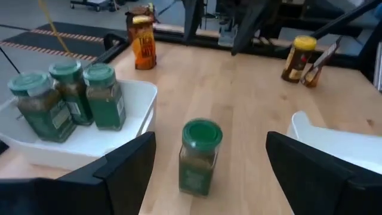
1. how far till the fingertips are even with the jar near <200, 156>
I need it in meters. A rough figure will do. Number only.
0.08
